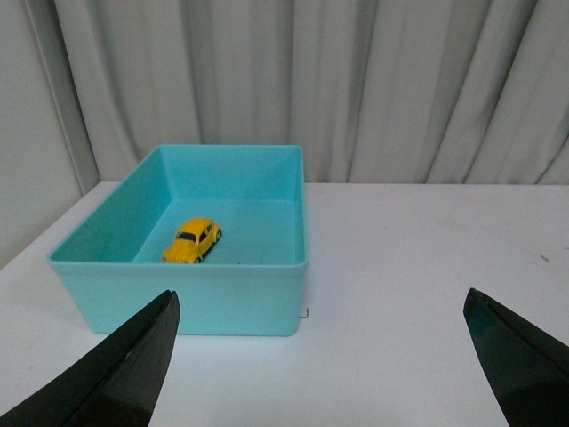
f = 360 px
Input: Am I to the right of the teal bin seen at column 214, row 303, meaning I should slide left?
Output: Yes
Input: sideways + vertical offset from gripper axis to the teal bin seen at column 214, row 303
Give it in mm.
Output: The sideways and vertical offset from the gripper's axis to the teal bin seen at column 214, row 303 is 78mm to the left and 180mm down.
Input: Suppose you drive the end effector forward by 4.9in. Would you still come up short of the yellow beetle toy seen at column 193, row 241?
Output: Yes
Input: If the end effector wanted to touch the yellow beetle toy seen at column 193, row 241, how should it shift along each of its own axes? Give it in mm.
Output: The gripper should go 126mm to the left, 187mm down and 307mm forward.
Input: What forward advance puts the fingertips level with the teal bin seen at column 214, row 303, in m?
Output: Still 0.19m.
